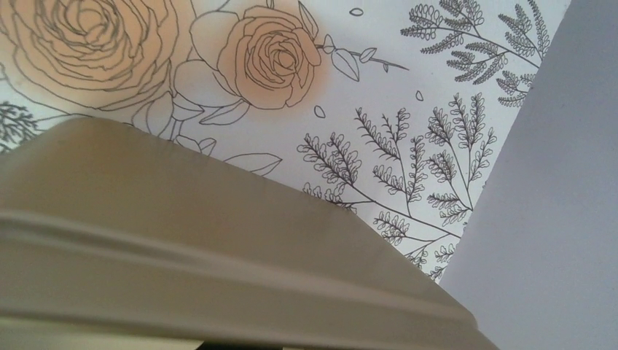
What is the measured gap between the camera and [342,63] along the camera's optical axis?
0.305 feet

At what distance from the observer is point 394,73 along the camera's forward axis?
0.330 ft

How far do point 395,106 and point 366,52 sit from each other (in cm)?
2.1

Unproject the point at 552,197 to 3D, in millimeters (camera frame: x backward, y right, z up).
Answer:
(-150, 117, -9)

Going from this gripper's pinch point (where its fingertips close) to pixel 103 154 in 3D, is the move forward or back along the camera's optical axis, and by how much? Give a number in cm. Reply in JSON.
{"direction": "back", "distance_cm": 3.2}

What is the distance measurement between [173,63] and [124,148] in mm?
24

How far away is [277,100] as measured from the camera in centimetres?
8.9

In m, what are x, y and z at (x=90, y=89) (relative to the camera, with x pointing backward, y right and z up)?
(-0.071, -0.051, 0.020)

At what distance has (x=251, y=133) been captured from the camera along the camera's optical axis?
0.293 feet

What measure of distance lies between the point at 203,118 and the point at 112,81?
0.022 m

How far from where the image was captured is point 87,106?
7.2 centimetres

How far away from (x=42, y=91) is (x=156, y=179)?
0.033m

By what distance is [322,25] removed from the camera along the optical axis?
0.285ft

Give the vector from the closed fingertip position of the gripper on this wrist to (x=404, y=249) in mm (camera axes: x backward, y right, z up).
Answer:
(-35, 37, 4)

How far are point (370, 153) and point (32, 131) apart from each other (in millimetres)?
92

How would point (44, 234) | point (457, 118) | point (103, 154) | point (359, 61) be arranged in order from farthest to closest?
point (457, 118) > point (359, 61) > point (103, 154) > point (44, 234)

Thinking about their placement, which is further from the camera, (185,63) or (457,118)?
(457,118)

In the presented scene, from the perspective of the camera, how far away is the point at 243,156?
9.1 centimetres

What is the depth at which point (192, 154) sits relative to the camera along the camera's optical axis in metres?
0.082

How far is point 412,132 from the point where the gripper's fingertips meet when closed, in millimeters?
63

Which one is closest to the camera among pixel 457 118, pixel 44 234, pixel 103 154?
pixel 44 234

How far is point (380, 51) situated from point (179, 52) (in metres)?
0.058

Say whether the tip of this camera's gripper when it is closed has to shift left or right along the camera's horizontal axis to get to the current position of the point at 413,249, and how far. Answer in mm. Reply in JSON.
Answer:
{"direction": "right", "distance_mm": 42}

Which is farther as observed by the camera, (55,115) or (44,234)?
(55,115)

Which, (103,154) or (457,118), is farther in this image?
(457,118)

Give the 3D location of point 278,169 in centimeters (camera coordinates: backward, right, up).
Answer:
(-9.6, -1.0, 0.3)

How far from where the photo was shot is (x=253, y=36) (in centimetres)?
8.1
